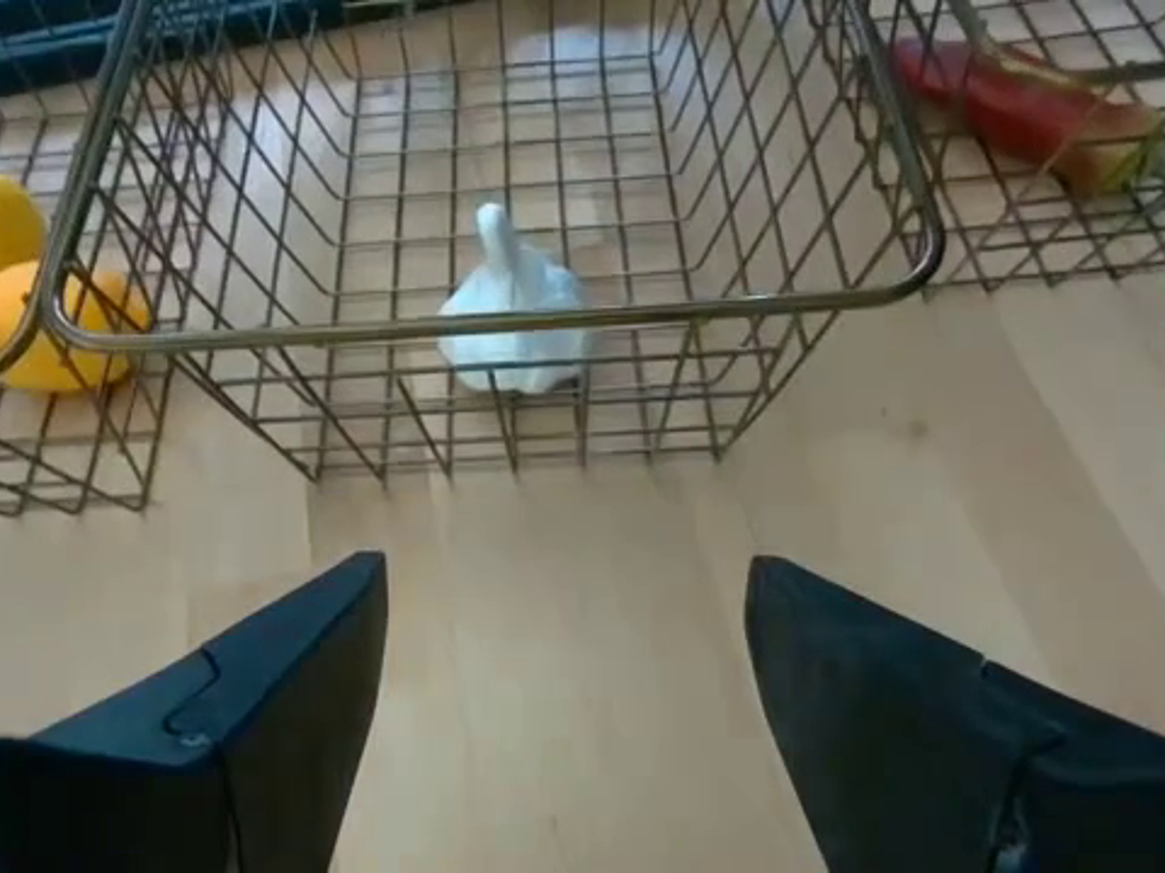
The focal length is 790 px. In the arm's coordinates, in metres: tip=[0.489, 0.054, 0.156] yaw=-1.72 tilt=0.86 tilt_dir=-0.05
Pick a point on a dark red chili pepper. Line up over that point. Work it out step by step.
Dark red chili pepper: at (1032, 110)
Going straight down, the gripper lands at: (595, 746)
Offset right in the picture ≈ 0.197 m
Offset up in the picture ≈ 0.243 m
Picture right, in the arm's axes = (cos(yaw), sin(yaw)) = (cos(-1.72), sin(-1.72)) = (-0.149, -0.989)
Picture up, in the arm's axes = (-sin(yaw), cos(yaw)) = (0.989, -0.149)
Move = offset right * picture right + offset up * picture up = 0.197 * (-0.149, -0.989) + 0.243 * (0.989, -0.149) = (0.211, -0.231) m
New position = tip + move = (0.489, 0.054) + (0.211, -0.231) = (0.700, -0.177) m
Length of the move = sqrt(0.211^2 + (-0.231)^2) = 0.313 m
Lined up already (within 0.02 m)? 0.313 >= 0.02, so no
